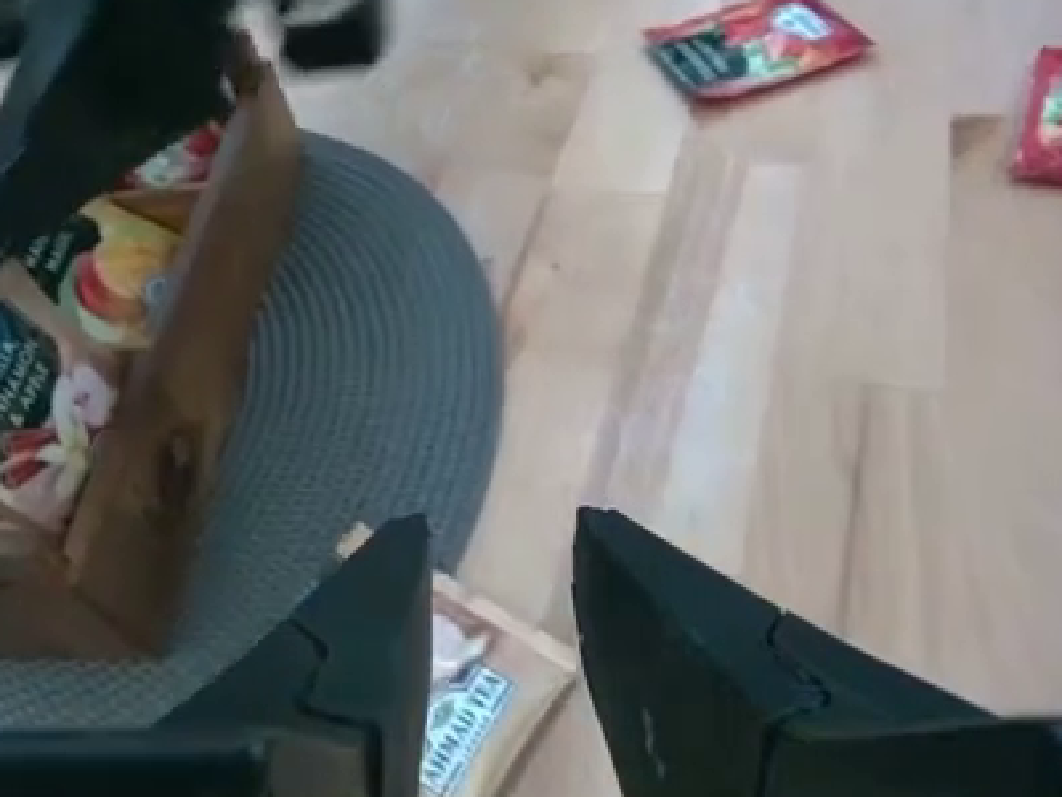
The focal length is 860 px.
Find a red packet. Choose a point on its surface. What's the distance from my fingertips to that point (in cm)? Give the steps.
Where the fingertips would meet: at (493, 534), depth ~ 11.0 cm
Red packet: at (752, 46), depth ~ 36.4 cm
Ahead = object depth - fingertip depth = 36.4 - 11.0 = 25.4 cm
Right of the fingertips ~ 13.4 cm
Down from the fingertips ~ -16.3 cm
Distance = sqrt(ahead**2 + right**2 + down**2) = sqrt(25.4**2 + 13.4**2 + (-16.3)**2) = 33.0 cm
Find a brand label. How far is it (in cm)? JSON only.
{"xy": [468, 705], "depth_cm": 22.6}
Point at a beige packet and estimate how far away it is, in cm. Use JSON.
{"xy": [14, 413], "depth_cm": 25.1}
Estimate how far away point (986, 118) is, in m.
0.31
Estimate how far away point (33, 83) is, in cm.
20.1
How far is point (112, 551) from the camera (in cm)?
23.8
